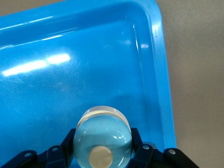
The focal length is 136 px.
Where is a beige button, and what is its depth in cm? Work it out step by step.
Pixel: (101, 157)
Endpoints: (88, 157), (112, 157)
Span in the image = 112 - 88 = 24 px
True span ≈ 1.9 cm
Depth = focal length × true span / span in the image = 136 × 1.9 / 24 = 10.8 cm
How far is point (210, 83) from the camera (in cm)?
17.6
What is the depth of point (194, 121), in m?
0.189
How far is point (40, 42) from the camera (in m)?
0.173
